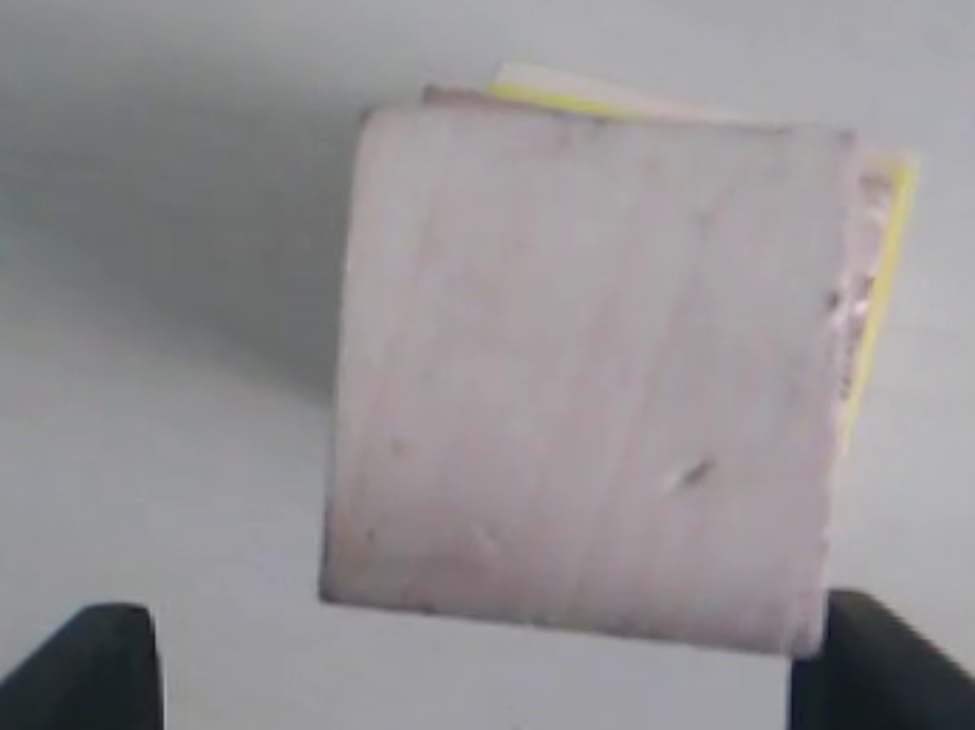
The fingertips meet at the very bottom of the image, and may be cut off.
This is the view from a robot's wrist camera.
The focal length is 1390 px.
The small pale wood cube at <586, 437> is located 0.03 metres from the end effector's fingertips.
